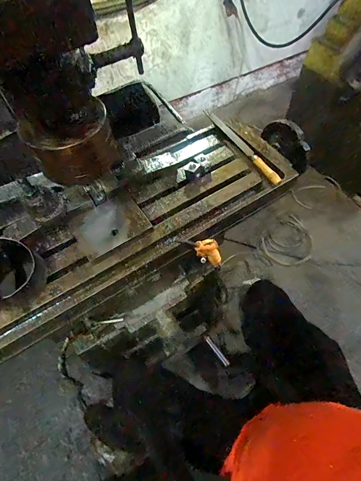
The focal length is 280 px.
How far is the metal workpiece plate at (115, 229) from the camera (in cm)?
51.8
